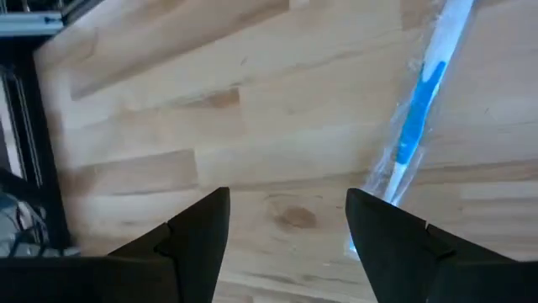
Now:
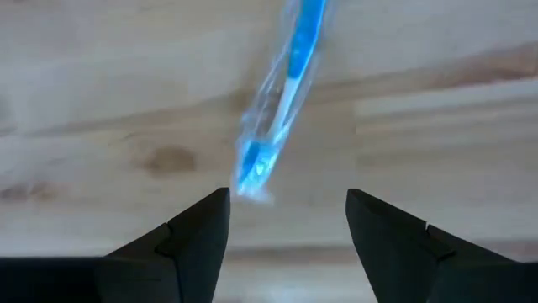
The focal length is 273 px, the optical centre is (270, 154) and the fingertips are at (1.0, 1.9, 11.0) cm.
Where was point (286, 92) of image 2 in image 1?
[395, 174]
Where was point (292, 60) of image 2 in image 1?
[399, 150]
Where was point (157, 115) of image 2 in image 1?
[292, 183]
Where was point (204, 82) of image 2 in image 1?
[330, 161]
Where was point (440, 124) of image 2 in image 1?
out of view
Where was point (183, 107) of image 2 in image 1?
[312, 178]
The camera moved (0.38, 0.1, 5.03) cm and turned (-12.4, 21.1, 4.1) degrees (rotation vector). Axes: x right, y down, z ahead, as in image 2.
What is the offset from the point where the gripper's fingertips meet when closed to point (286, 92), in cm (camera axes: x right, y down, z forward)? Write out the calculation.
In image 1: (395, 174)
Lens distortion: small
With the camera's turn undone = (395, 174) rotated by (12.4, -21.1, -4.1) degrees = (286, 110)
Parallax in y = 110 − 92 = 18 px
Pixels from centre = 110 − 154 = -44 px
Depth = (focal length × move down − pixels from centre × move ahead) ÷ parallax = (273 × 0.1 − (-44) × 5.03) ÷ 18 = (27.3 − (-221.32)) ÷ 18 = 248.62 ÷ 18 = 13.8 cm
Right of the camera = (x − centre x) × depth ÷ focal length = (286 − 270) × 13.8 ÷ 273 = 0.8 cm
Down from the camera = (y − centre y) × depth ÷ focal length = (92 − 154) × 13.8 ÷ 273 = -3.1 cm
From the fingertips = (right, down, depth) − fingertips = (0.8, -3.1, 13.8) − (1.0, 1.9, 11.0) = (-0.2, -5.0, 2.8) cm
Is that point where the fingertips would close? no
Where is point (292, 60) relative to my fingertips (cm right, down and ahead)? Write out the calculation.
In image 1: (399, 150)
Lens distortion: small
With the camera's turn undone = (399, 150) rotated by (12.4, -21.1, -4.1) degrees = (289, 87)
Parallax in y = 87 − 60 = 27 px
Pixels from centre = 87 − 154 = -67 px
Depth = (focal length × move down − pixels from centre × move ahead) ÷ parallax = (273 × 0.1 − (-67) × 5.03) ÷ 27 = (27.3 − (-337.01)) ÷ 27 = 364.31 ÷ 27 = 13.5 cm
Right of the camera = (x − centre x) × depth ÷ focal length = (292 − 270) × 13.5 ÷ 273 = 1.1 cm
Down from the camera = (y − centre y) × depth ÷ focal length = (60 − 154) × 13.5 ÷ 273 = -4.6 cm
From the fingertips = (right, down, depth) − fingertips = (1.1, -4.6, 13.5) − (1.0, 1.9, 11.0) = (0.1, -6.5, 2.5) cm
Is that point where the fingertips would close? no
